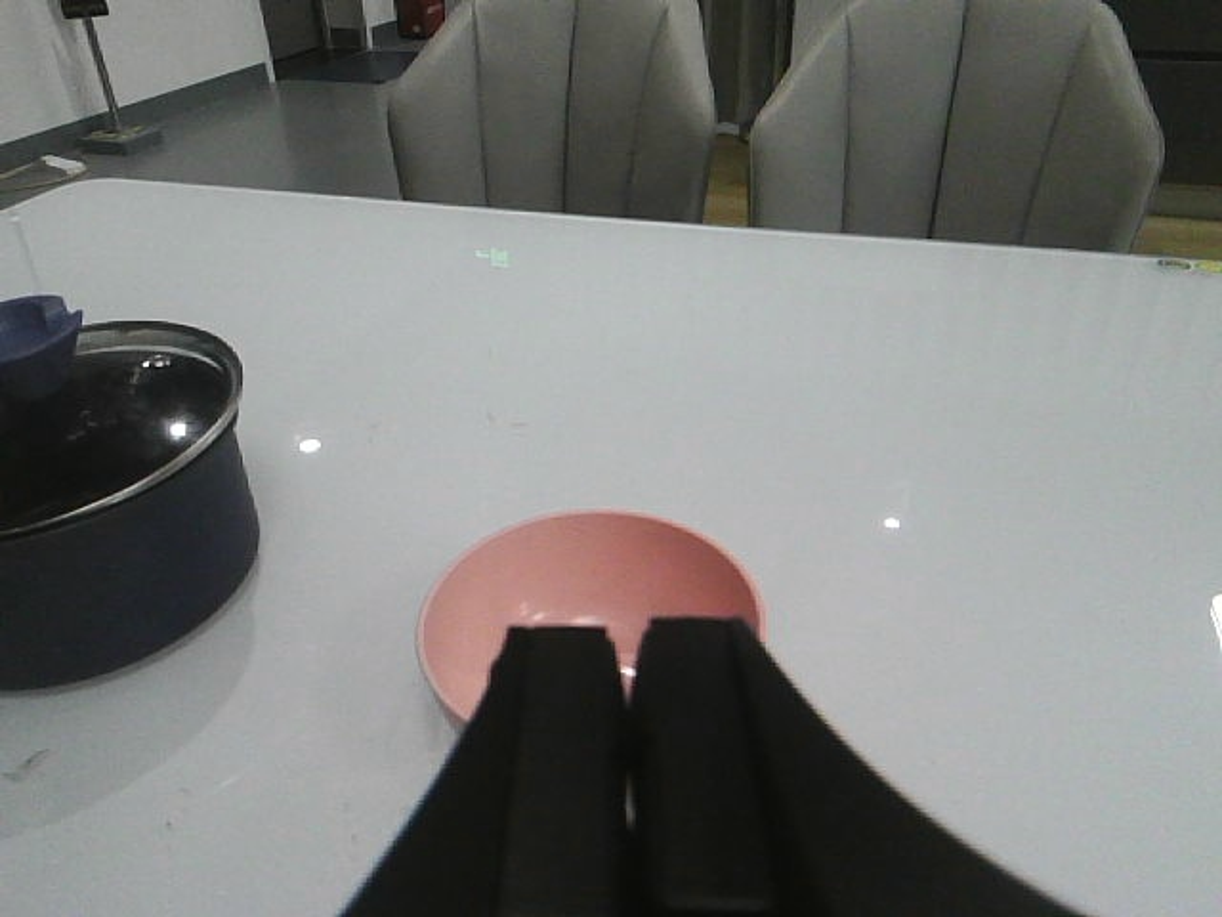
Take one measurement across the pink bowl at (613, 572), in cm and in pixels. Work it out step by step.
Actual size ≈ 13.3 cm
Edge pixels: (418, 639), (737, 564)
Size in pixels = √((737 − 418)² + (639 − 564)²) = 328 px
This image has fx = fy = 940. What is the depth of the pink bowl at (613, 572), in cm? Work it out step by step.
Depth = focal length × actual size / size in pixels = 940 × 13.3 / 328 = 38.1 cm
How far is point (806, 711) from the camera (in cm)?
9.0
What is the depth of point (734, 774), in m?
0.085
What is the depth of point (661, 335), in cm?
70.9
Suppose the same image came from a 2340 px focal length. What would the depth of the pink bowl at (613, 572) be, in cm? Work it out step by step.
Depth = focal length × actual size / size in pixels = 2340 × 13.3 / 328 = 94.9 cm
